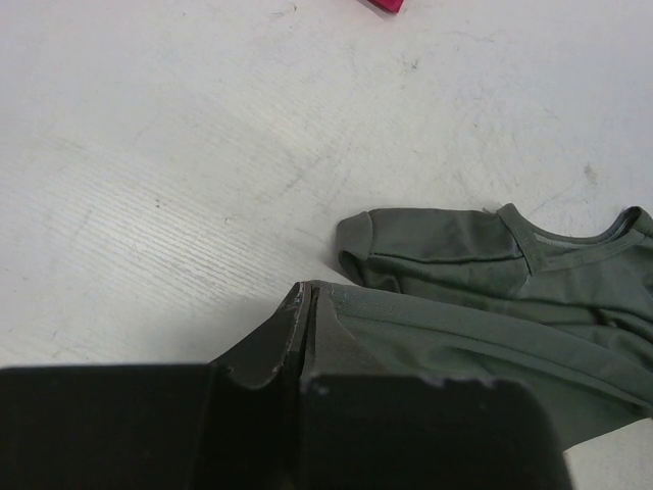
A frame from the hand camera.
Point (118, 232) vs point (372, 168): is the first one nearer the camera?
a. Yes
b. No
a.

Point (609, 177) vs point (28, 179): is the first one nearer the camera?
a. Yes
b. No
b.

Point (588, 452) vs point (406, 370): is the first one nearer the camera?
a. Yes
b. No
b.

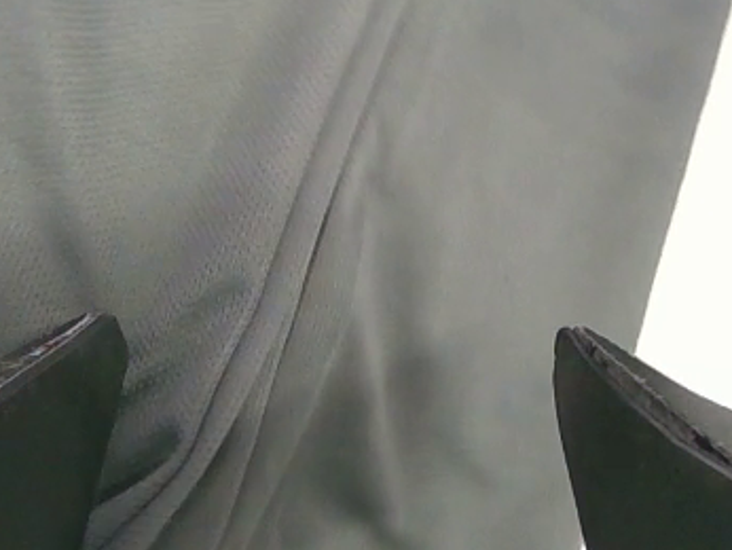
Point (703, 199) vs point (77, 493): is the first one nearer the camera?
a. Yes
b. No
b.

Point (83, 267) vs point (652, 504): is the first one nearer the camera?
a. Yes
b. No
b.

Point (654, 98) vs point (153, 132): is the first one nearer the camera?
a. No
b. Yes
a.

